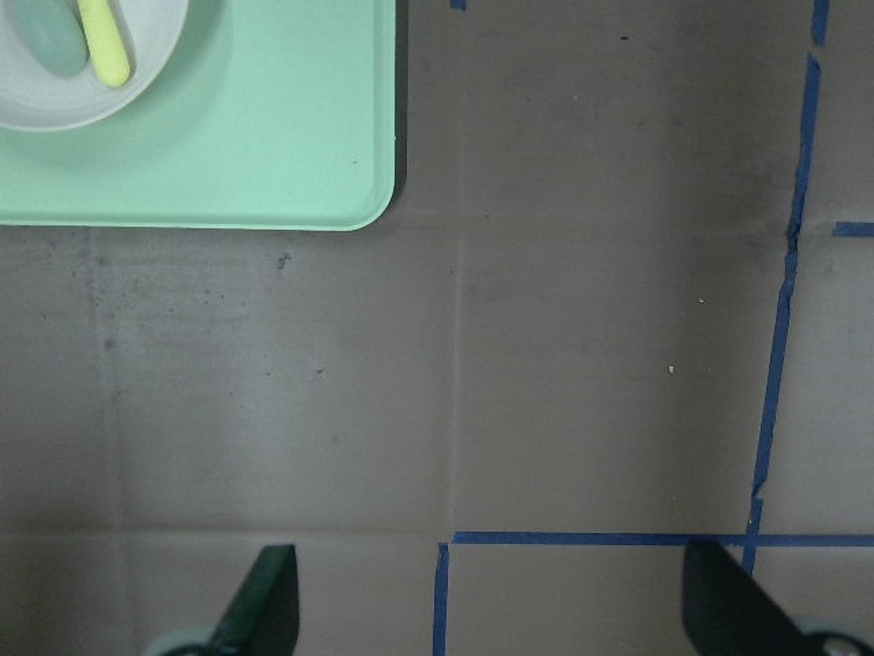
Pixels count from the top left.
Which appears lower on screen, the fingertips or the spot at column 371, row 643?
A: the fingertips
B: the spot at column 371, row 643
B
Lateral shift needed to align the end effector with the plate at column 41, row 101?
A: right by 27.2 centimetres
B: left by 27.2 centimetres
B
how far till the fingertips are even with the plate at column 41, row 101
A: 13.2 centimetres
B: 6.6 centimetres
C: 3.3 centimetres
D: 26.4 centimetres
D
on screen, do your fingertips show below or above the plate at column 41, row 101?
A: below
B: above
A
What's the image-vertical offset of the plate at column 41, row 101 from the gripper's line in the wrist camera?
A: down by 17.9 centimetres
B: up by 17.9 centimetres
B
